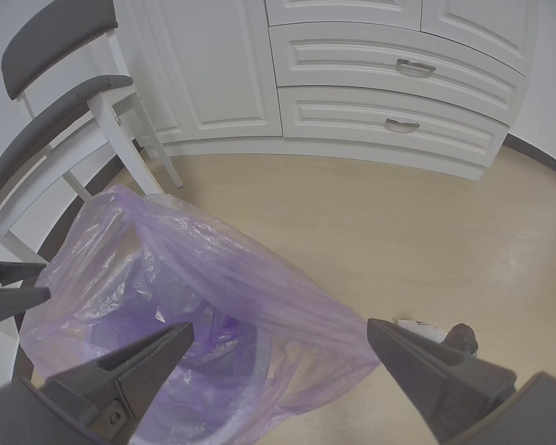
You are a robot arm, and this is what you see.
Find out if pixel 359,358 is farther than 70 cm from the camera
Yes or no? No.
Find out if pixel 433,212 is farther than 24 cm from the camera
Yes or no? Yes.
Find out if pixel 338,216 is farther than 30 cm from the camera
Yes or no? Yes.
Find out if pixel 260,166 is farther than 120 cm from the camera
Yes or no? No.
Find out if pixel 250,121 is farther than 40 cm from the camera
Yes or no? Yes.
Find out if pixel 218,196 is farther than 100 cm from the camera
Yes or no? No.
